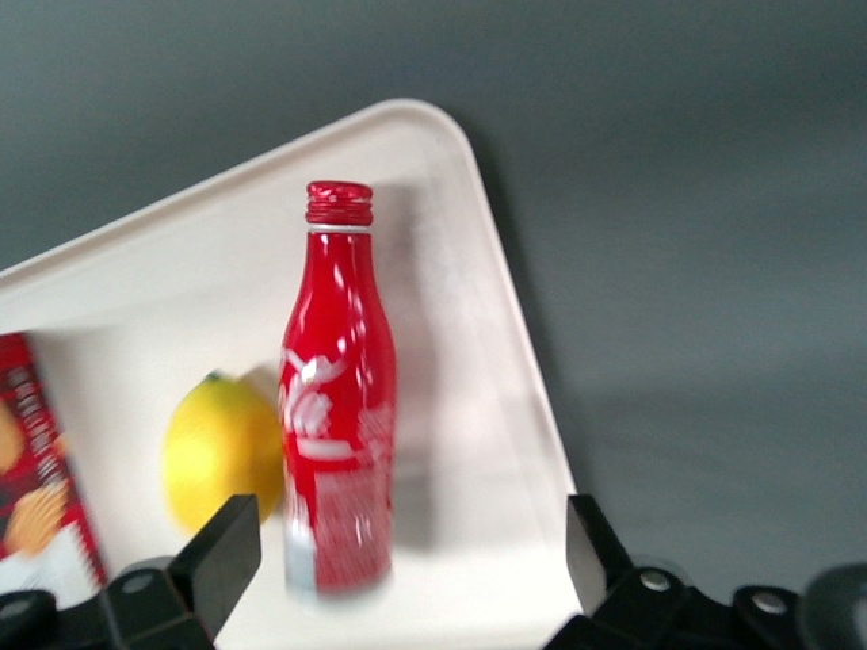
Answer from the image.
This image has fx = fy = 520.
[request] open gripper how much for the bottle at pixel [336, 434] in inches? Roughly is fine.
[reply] 2 in.
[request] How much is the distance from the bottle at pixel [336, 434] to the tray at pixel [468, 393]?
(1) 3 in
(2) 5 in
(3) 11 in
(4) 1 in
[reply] 1
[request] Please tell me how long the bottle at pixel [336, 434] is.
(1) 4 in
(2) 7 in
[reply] 2
